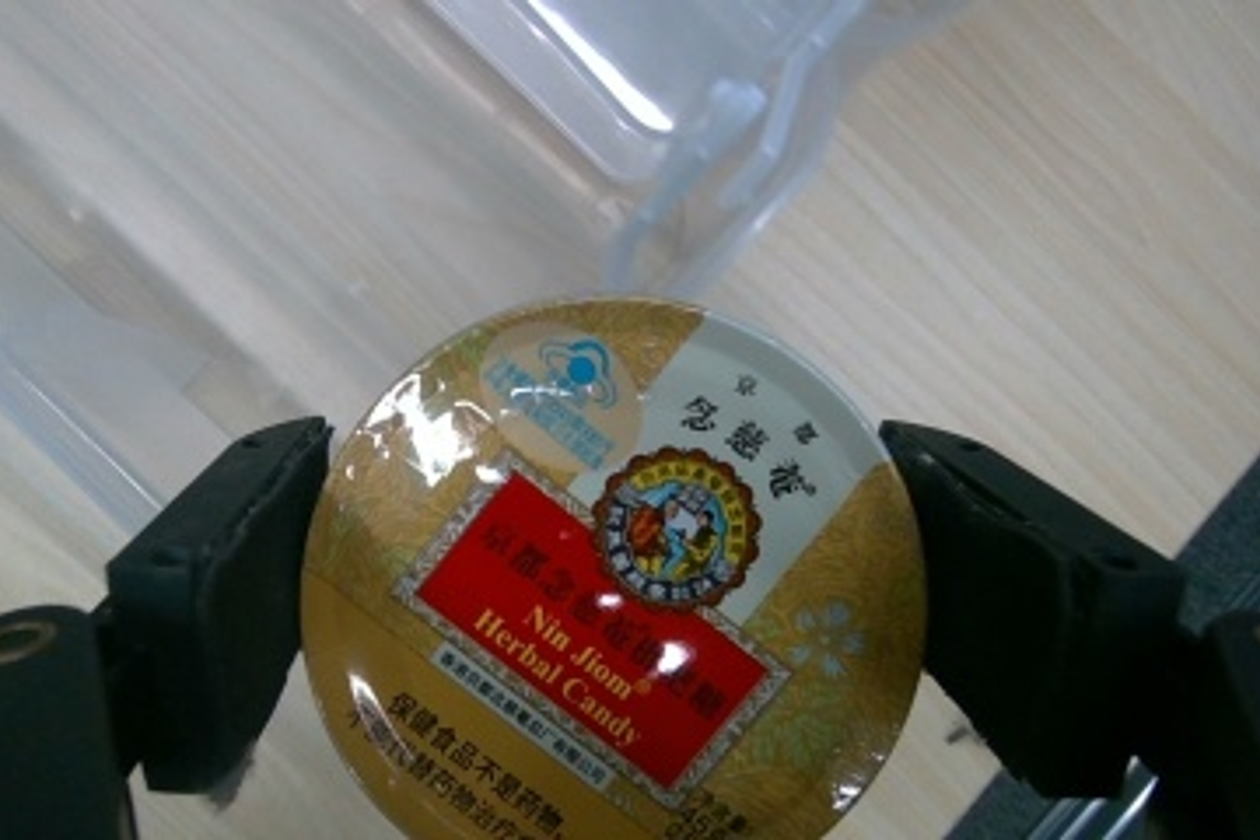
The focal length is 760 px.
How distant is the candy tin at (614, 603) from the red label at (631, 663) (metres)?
0.006 m
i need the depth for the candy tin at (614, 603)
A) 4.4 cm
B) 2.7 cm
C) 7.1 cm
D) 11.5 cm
C
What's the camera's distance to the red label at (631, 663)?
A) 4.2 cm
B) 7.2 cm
B
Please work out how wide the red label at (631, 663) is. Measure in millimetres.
12 mm
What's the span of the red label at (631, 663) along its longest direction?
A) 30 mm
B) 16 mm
A
